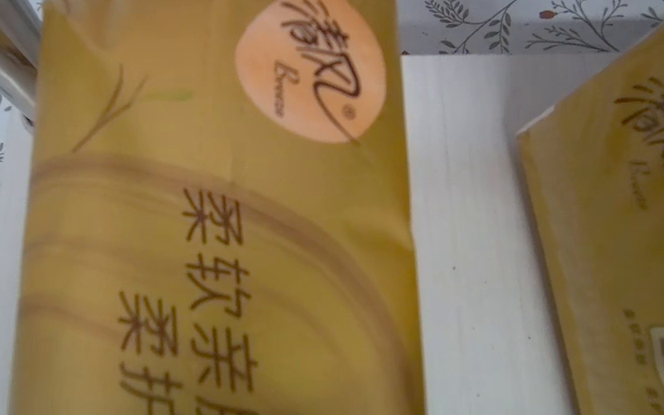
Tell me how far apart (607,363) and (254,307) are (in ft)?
0.375

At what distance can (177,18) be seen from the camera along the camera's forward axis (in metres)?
0.072

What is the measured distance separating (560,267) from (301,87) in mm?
111

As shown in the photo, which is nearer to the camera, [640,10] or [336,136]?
[336,136]

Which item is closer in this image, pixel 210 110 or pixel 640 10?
pixel 210 110

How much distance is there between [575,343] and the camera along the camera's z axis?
0.460 feet

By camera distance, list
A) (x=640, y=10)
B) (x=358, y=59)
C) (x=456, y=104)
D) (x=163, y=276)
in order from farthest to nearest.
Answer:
(x=640, y=10) → (x=456, y=104) → (x=358, y=59) → (x=163, y=276)

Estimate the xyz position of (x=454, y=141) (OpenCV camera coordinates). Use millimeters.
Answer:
(42, -22, 164)

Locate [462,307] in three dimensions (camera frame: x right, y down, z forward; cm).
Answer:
(4.2, 3.3, 14.7)

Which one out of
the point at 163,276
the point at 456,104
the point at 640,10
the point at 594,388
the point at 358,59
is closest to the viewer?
the point at 163,276

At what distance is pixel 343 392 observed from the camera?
0.061 metres

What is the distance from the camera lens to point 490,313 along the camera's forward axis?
0.486 ft

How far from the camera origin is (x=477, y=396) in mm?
139

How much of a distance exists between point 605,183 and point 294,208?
0.331ft

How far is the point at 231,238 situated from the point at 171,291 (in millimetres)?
13

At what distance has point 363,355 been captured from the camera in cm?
6.4

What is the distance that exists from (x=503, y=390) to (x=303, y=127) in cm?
11.6

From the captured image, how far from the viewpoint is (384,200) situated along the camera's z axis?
7.4 centimetres

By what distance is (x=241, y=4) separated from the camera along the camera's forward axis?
0.246ft

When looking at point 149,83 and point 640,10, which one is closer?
point 149,83

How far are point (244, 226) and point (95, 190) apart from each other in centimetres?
2.7

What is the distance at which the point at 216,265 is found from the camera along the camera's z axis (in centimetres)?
6.0

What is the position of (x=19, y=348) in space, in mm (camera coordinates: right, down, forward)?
(-52, 22, 52)
